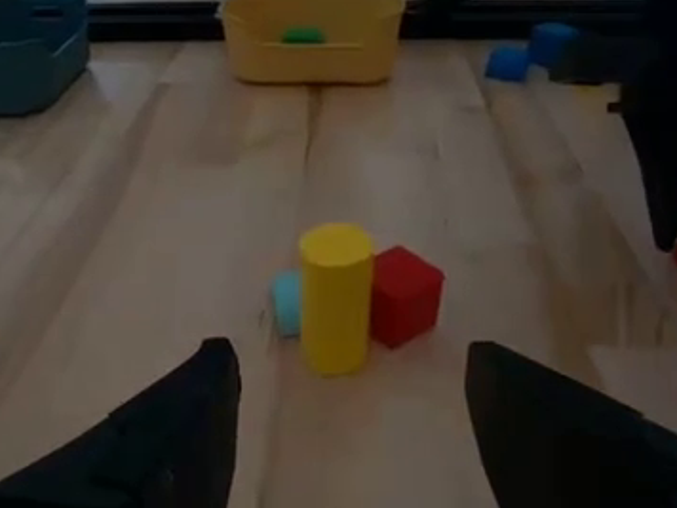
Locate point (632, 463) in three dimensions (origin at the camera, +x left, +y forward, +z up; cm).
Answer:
(-3.1, 6.5, -2.2)

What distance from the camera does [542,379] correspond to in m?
0.090

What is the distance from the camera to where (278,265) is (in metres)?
0.323

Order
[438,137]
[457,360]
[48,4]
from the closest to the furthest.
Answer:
1. [457,360]
2. [438,137]
3. [48,4]

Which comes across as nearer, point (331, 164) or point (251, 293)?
point (251, 293)

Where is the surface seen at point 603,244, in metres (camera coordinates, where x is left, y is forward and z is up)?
(-0.144, 0.342, 0.005)

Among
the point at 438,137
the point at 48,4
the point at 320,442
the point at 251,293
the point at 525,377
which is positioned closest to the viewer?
the point at 525,377

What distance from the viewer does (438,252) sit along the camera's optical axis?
0.334 metres

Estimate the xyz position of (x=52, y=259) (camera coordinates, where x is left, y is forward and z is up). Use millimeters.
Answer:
(156, 327, -3)

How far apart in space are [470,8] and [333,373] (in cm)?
49.2

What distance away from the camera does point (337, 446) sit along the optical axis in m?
0.234

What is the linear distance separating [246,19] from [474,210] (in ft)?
1.027

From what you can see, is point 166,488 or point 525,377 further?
point 525,377

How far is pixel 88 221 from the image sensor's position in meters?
0.356

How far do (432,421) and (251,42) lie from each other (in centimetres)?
36.7

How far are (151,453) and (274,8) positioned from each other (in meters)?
0.554

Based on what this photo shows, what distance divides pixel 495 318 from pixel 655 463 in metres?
0.230

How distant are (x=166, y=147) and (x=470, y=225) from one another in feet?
0.725

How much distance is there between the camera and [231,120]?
1.544ft

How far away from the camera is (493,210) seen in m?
0.368

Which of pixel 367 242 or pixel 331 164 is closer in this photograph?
pixel 367 242

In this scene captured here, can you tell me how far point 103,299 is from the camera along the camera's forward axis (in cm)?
30.1

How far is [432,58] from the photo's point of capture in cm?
57.9
